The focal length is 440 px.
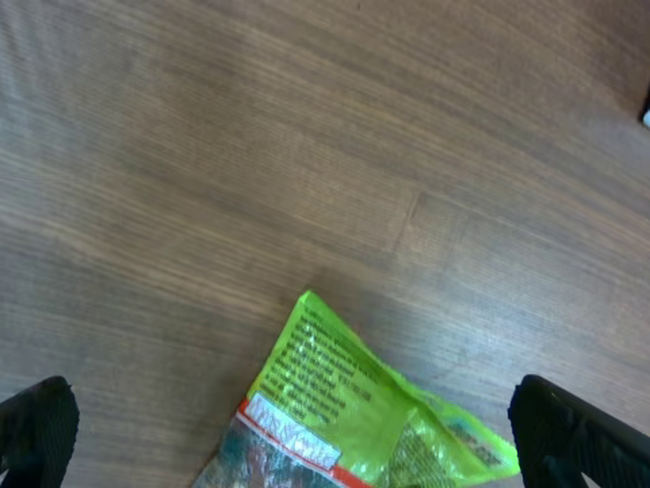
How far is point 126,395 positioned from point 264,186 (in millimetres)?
124

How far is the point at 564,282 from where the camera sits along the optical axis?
30.0cm

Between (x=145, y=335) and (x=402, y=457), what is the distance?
0.456 feet

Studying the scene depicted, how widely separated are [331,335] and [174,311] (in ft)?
0.26

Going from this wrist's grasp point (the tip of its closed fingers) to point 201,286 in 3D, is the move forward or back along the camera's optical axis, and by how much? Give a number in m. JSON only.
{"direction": "forward", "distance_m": 0.122}

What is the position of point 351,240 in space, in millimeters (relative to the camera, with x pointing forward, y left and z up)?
(244, -14, 2)

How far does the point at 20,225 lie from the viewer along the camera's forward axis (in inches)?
7.37

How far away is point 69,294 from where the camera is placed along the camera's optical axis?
196mm

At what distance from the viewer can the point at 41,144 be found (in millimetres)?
188

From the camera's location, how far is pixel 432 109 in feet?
0.84

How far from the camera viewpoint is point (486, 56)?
265mm

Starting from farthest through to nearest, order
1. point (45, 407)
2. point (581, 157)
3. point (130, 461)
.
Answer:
point (581, 157), point (130, 461), point (45, 407)

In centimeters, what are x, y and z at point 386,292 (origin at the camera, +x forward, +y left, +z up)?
(25.4, -3.5, -2.7)

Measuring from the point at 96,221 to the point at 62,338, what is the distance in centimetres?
5.7

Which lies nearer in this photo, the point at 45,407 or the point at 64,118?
the point at 45,407

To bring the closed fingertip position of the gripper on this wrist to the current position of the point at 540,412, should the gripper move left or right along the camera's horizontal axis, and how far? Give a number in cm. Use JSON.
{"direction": "right", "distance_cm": 4.9}

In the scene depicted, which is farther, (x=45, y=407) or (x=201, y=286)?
(x=201, y=286)

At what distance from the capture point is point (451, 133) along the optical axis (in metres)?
0.26

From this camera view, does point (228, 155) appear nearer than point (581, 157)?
Yes

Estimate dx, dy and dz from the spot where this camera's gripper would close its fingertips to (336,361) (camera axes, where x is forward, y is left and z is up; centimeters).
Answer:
(12.1, -1.3, -2.3)

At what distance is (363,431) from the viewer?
0.687 feet

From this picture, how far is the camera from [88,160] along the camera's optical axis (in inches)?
7.68

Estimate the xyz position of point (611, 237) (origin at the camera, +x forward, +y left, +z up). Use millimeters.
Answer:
(311, -195, 4)

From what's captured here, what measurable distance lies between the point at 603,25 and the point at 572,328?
19.9 cm

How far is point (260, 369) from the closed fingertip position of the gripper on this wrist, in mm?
143

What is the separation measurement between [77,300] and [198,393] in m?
0.07

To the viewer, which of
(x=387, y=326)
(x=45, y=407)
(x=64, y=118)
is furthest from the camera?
(x=387, y=326)
